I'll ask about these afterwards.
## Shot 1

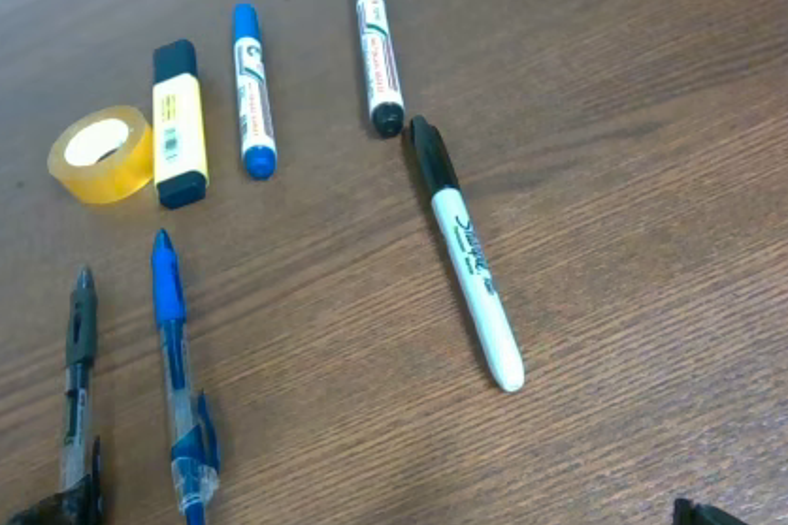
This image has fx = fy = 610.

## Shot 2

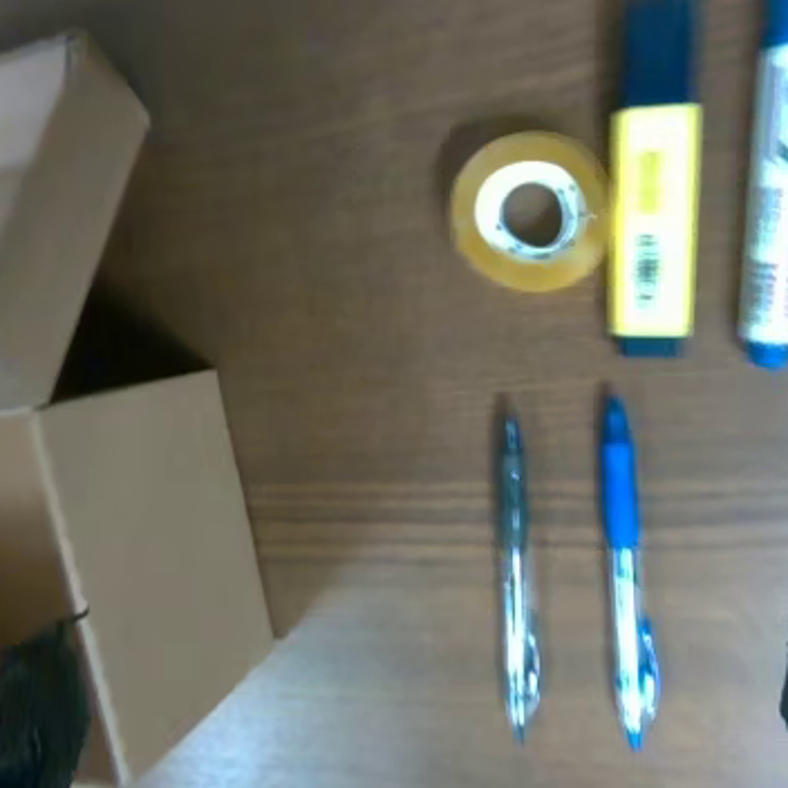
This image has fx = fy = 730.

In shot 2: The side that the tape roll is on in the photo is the right.
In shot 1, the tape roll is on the left.
